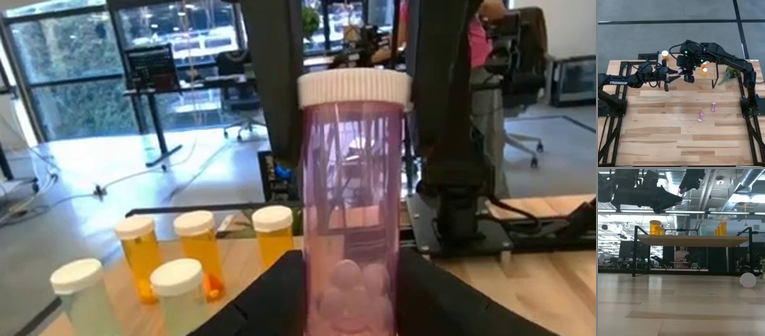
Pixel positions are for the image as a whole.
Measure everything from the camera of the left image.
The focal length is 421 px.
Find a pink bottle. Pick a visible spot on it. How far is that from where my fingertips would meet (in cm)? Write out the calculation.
Where the fingertips would meet: pixel (347, 270), depth ≈ 11.0 cm
Pink bottle: pixel (350, 218), depth ≈ 8.8 cm
Ahead = object depth − fingertip depth = 8.8 − 11.0 = -2.2 cm
Right of the fingertips ≈ -0.1 cm
Down from the fingertips ≈ -1.4 cm
Straight-line distance = √(ahead² + right² + down²) = √((-2.2)² + (-0.1)² + (-1.4)²) = 2.6 cm
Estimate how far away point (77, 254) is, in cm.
261.3
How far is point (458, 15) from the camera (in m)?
0.090
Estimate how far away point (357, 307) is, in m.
0.091
